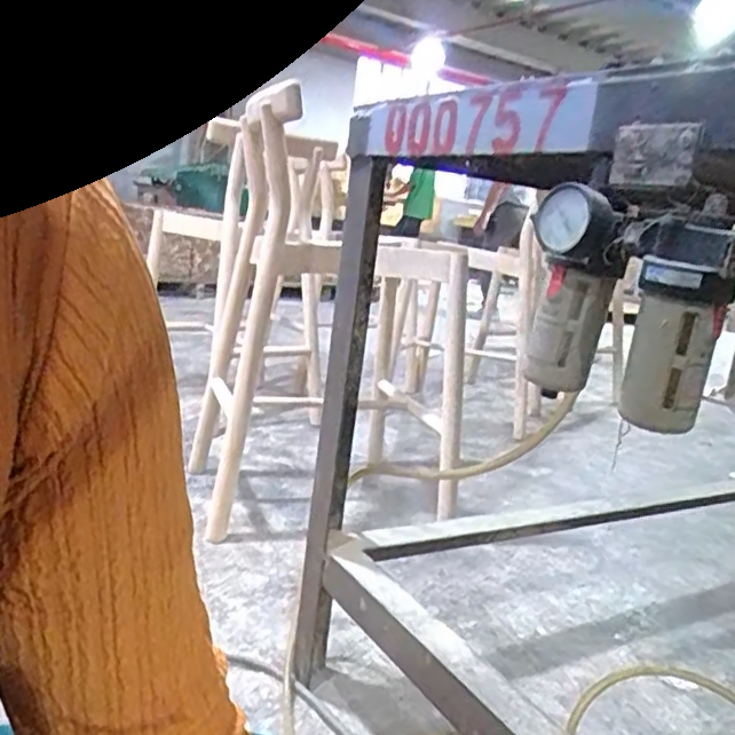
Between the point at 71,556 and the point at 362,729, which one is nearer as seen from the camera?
the point at 71,556

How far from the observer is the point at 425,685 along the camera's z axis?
0.74 metres

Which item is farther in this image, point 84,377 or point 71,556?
point 71,556

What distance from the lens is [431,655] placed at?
2.431 ft

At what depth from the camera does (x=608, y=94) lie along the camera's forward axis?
502 millimetres

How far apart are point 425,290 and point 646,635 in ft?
4.91

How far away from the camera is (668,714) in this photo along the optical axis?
1012mm

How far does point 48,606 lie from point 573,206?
406 millimetres

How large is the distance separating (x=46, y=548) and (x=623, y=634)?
1.15m

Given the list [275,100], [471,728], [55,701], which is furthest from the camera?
[275,100]

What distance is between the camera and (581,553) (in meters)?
1.46

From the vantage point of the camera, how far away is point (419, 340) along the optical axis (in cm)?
250.8

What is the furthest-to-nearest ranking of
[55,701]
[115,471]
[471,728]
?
1. [471,728]
2. [55,701]
3. [115,471]

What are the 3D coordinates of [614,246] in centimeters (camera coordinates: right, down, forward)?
(17.8, -8.7, 51.3)

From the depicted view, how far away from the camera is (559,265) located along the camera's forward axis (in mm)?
534

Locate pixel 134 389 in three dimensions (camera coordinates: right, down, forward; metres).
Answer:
(-0.082, 0.008, 0.250)

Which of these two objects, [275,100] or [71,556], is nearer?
[71,556]

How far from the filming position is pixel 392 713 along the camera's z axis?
3.136ft

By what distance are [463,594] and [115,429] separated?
1112mm

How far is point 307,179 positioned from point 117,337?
1.75m

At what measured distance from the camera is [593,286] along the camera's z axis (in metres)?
0.53

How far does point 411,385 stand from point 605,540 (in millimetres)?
1233

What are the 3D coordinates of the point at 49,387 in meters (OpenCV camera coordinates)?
(-0.098, 0.006, 0.220)
